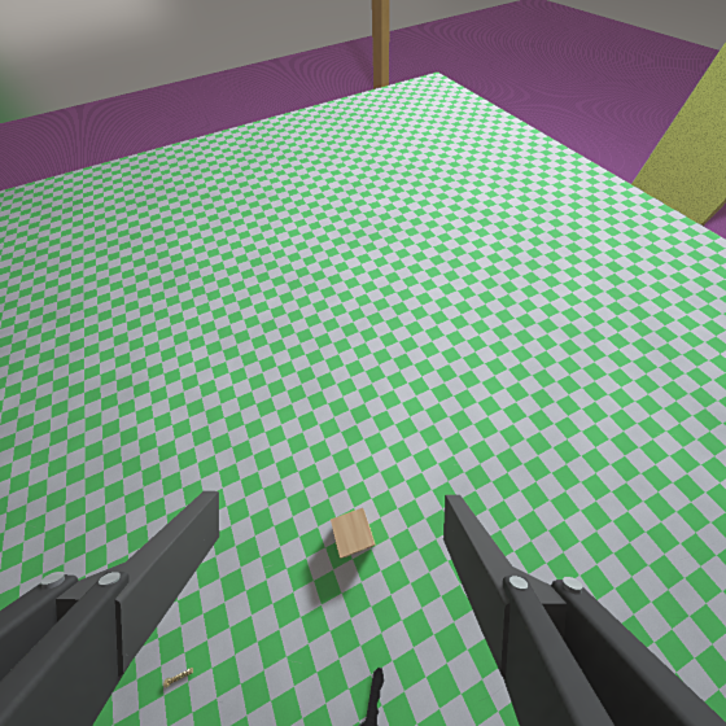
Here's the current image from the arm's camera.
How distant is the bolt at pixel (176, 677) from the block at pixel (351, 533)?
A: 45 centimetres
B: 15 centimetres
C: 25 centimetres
B
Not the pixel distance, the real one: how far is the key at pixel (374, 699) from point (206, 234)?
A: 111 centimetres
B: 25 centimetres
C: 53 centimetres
C
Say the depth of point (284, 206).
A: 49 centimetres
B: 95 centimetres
A
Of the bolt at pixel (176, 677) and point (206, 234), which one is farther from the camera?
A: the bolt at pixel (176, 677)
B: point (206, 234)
B
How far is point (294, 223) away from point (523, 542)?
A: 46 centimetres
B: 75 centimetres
A
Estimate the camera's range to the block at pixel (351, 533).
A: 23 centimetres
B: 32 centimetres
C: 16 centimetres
A
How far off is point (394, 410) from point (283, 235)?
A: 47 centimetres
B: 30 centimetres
B
